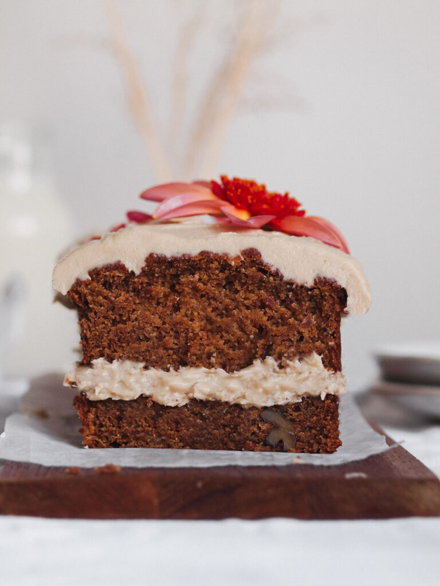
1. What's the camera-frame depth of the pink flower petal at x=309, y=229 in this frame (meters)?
0.355 m
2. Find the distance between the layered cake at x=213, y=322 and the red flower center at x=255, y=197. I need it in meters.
0.054 m
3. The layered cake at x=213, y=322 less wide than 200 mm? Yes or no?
yes
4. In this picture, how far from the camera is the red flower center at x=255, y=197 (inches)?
14.3 in
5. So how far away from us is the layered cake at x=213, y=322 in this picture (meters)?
0.348 m
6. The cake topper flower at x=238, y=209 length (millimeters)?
81 mm
